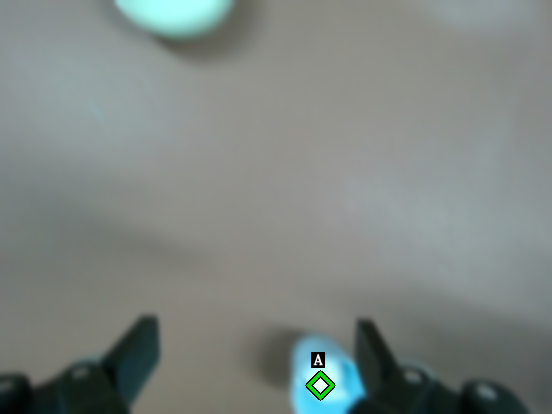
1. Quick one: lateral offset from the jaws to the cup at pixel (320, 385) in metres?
right: 0.057 meters
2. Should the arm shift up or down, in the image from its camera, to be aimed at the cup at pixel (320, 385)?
down
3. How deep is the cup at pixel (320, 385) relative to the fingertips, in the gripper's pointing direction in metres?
0.198 meters
